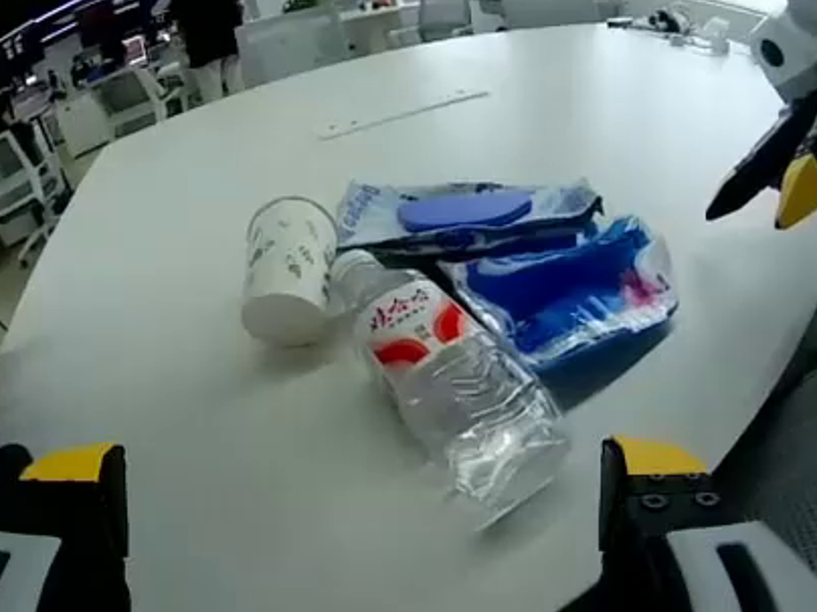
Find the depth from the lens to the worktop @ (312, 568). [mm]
156 millimetres

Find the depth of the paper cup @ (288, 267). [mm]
249 millimetres

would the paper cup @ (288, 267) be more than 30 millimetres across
yes

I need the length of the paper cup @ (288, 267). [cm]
9.8 centimetres

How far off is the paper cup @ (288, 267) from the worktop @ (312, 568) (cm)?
16.6 centimetres

